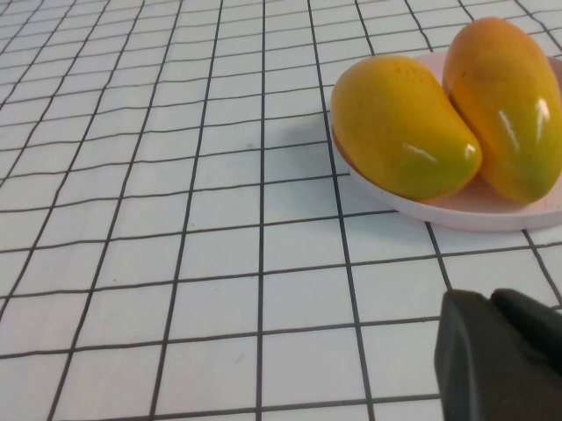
[request] Compare the depth of point (225, 366) and point (292, 15); which is closer to the camera?
[reply] Point (225, 366).
[request] Please report the distance between the lens and point (514, 271). Measure in centimetres.
[reply] 27.0 cm.
[request] does point (235, 393) exceed 30 cm in distance from the camera
[reply] No.
[request] Depth estimate for point (157, 308), please. Measure in centimetres.
[reply] 28.5 cm.
[request] Work out how far point (305, 245) is from the camera's viewpoint. Measure in centimetres.
[reply] 30.4 cm.
[request] What is the distance between the camera and point (225, 210), in centimetres?
[reply] 33.7 cm.
[request] How far is point (157, 308) from point (514, 271), in centimetres?
[reply] 18.6 cm.
